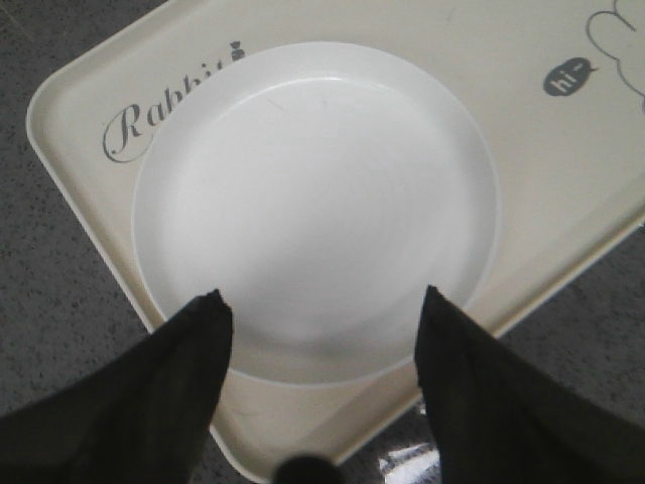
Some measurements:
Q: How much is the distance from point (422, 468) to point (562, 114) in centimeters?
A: about 19.9 cm
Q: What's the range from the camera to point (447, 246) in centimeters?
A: about 25.7 cm
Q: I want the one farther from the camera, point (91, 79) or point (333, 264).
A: point (91, 79)
